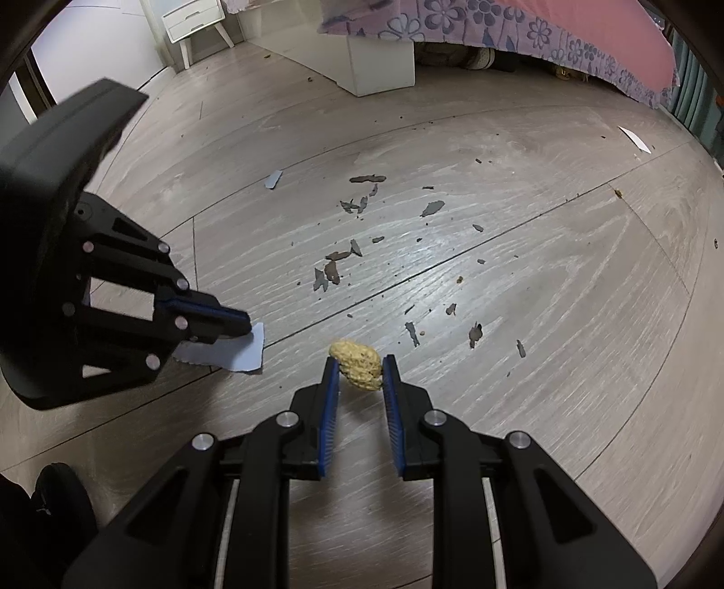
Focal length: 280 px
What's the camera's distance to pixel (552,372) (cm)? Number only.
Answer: 13.9
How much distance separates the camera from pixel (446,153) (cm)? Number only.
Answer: 23.6
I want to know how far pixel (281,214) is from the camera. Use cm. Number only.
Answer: 22.1
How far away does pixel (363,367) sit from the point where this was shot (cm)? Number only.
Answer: 12.6
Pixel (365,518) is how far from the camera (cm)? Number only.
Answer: 11.9
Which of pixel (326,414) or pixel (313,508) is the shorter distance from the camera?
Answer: pixel (326,414)
